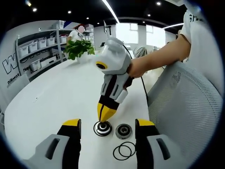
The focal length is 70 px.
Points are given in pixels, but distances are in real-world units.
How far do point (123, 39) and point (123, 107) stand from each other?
572.6 cm

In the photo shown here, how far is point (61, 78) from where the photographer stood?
485 mm

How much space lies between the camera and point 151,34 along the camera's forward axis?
3978 mm

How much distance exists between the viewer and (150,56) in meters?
0.190

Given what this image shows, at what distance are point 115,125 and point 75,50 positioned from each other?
2.588ft

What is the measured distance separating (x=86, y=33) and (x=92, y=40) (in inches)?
28.20

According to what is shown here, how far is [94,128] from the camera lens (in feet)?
0.592

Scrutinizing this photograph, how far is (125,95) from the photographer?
165 millimetres

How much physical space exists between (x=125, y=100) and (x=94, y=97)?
12.8 centimetres

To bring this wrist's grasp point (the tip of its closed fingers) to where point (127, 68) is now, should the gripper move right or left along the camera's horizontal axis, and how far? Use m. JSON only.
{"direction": "right", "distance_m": 0.036}

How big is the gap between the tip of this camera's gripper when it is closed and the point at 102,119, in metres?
0.062

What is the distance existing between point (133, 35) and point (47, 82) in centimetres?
580.7

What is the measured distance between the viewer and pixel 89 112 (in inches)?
9.35

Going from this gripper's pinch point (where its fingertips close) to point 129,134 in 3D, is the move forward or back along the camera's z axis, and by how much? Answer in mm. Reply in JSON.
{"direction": "forward", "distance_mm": 37}

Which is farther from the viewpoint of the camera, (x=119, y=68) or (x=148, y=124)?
(x=119, y=68)

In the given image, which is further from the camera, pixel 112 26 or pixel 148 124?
pixel 112 26

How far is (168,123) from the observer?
0.146 metres

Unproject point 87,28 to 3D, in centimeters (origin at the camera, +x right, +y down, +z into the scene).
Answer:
(-139.1, -337.6, 323.2)

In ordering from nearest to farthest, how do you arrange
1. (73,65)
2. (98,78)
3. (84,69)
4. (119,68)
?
(119,68)
(98,78)
(84,69)
(73,65)

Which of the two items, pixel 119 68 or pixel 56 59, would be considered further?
pixel 56 59

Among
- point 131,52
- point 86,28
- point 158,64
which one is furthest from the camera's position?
point 86,28

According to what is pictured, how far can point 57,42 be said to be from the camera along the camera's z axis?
5.425ft

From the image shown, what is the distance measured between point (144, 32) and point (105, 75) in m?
6.017

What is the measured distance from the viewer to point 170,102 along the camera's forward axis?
0.550 feet

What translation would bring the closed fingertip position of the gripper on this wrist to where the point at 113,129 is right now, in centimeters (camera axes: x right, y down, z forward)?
(0.5, 6.2, 6.8)

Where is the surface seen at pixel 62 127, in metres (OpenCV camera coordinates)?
(-0.061, 0.052, 0.069)

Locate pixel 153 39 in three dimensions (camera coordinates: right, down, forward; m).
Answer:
(3.146, -3.507, 4.114)
